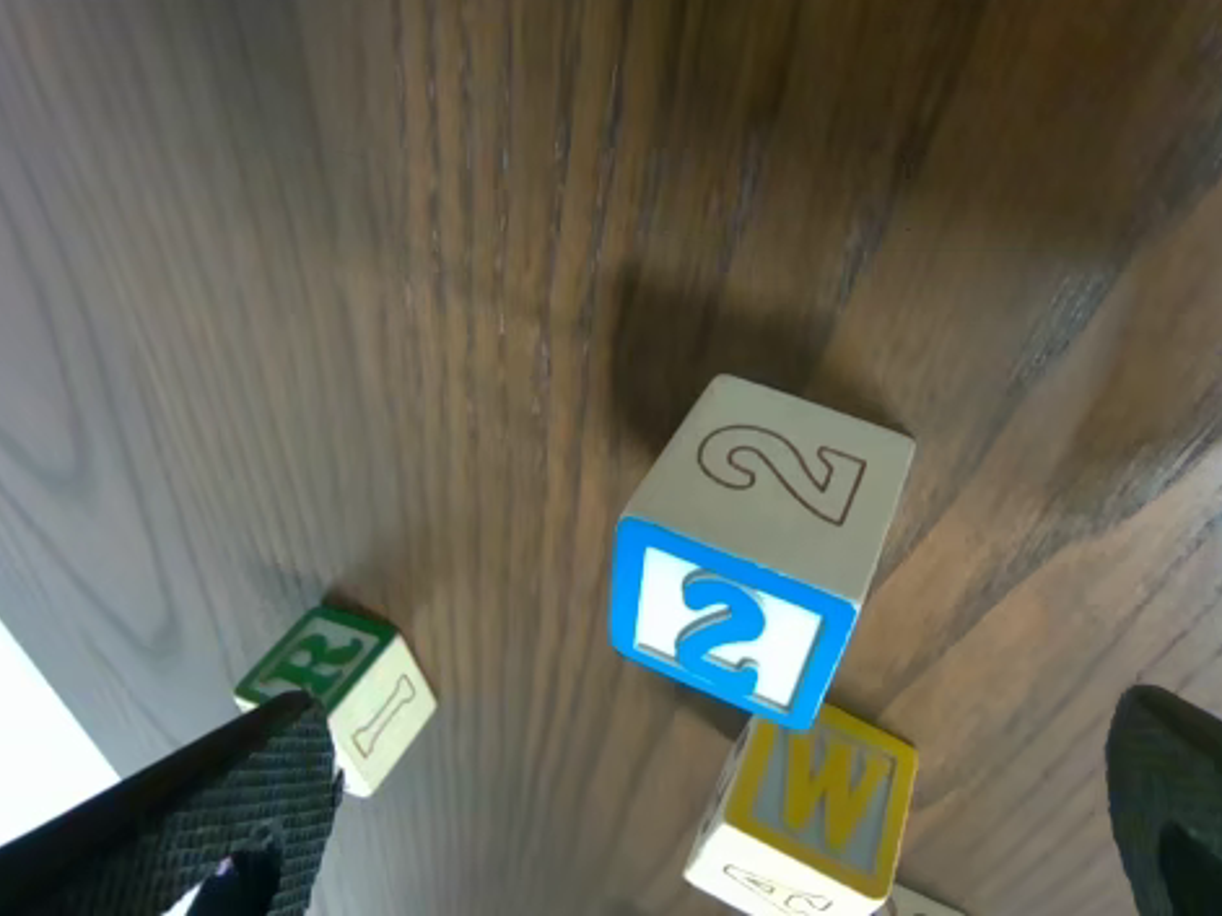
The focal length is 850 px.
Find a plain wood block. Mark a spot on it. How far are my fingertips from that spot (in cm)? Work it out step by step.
Where the fingertips would meet: pixel (706, 754), depth ≈ 9.5 cm
Plain wood block: pixel (753, 525), depth ≈ 9.6 cm
Forward = object depth - fingertip depth = 9.6 - 9.5 = 0.1 cm
Right of the fingertips ≈ 0.5 cm
Down from the fingertips ≈ -2.6 cm
Distance = √(forward² + right² + down²) = √(0.1² + 0.5² + (-2.6)²) = 2.6 cm
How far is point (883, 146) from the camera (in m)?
0.090
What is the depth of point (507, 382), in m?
0.136
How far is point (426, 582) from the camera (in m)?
0.187
